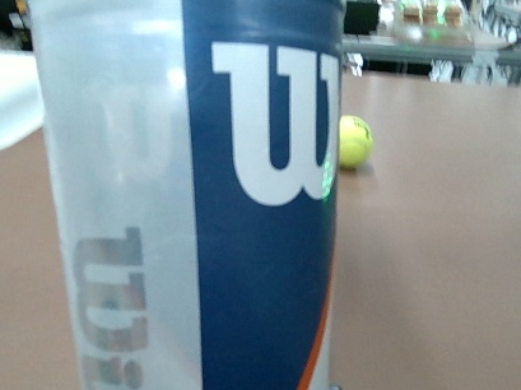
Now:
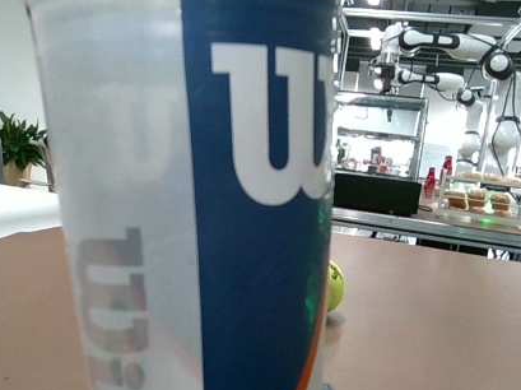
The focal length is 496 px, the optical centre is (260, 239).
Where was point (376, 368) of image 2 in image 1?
[411, 208]
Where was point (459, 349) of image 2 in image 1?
[460, 183]
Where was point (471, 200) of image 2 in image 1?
[426, 16]
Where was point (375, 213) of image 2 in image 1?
hidden
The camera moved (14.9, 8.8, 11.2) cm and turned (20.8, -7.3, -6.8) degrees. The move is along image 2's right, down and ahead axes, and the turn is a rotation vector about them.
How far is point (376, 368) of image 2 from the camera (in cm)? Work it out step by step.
Match in image 1: (411, 208)
Lens distortion: small
Corrected for the turn = (411, 208) rotated by (-20.8, 7.3, 6.8) degrees = (486, 421)
Disparity in x = 486 - 376 = 110 px
Pixels from centre = 486 - 260 = 226 px
Depth = (focal length · move right - pixels from centre · move ahead) / disparity = (496 · 14.9 - 226 · 11.2) / 110 = (7390.4 - 2531.2) / 110 = 4859.2 / 110 = 44.2 cm
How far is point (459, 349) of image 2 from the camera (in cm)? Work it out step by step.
Match in image 1: (460, 183)
Lens distortion: small
Corrected for the turn = (460, 183) rotated by (-20.8, 7.3, 6.8) degrees = (542, 399)
Disparity in x = 542 - 459 = 83 px
Pixels from centre = 542 - 260 = 282 px
Depth = (focal length · move right - pixels from centre · move ahead) / disparity = (496 · 14.9 - 282 · 11.2) / 83 = (7390.4 - 3158.4) / 83 = 4232 / 83 = 51.0 cm
